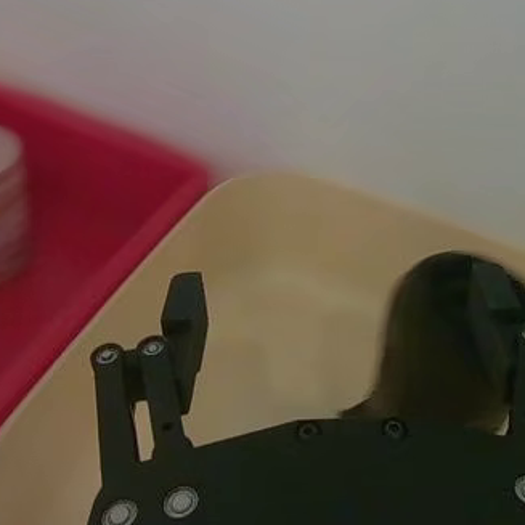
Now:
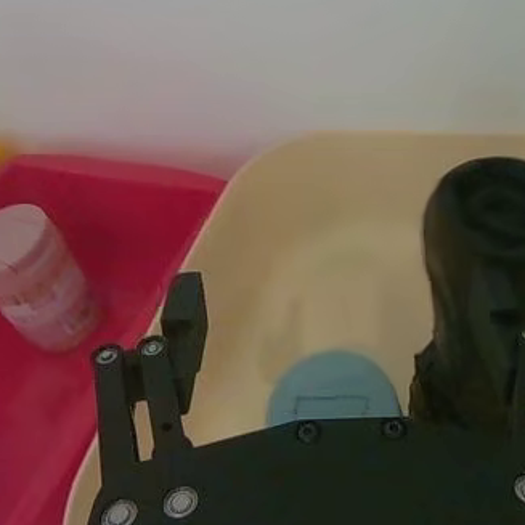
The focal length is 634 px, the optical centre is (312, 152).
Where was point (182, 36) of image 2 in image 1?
[219, 27]
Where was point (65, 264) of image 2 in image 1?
[20, 198]
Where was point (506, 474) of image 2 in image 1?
on the gripper
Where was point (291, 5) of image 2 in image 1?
[340, 39]
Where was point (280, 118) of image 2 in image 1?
[278, 137]
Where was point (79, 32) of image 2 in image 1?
out of view
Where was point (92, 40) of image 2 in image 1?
out of view
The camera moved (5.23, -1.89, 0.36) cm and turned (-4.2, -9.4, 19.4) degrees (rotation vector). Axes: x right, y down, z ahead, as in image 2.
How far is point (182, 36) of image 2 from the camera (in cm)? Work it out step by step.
Match in image 1: (219, 27)
Lens distortion: small
Without the rotation = (219, 27) rotated by (4.2, 9.4, -19.4) degrees = (277, 2)
Disparity in x = 277 - 182 = 95 px
Pixels from centre = 277 - 312 = -35 px
Depth = (focal length * move right - pixels from centre * move ahead) / disparity = (634 * 5.23 - (-35) * 0.36) / 95 = (3315.82 - (-12.6)) / 95 = 3328.42 / 95 = 35.0 cm
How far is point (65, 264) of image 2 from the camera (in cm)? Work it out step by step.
Match in image 1: (20, 198)
Lens distortion: small
Without the rotation = (20, 198) rotated by (4.2, 9.4, -19.4) degrees = (160, 223)
Disparity in x = 160 - 65 = 95 px
Pixels from centre = 160 - 312 = -152 px
Depth = (focal length * move right - pixels from centre * move ahead) / disparity = (634 * 5.23 - (-152) * 0.36) / 95 = (3315.82 - (-54.72)) / 95 = 3370.54 / 95 = 35.5 cm
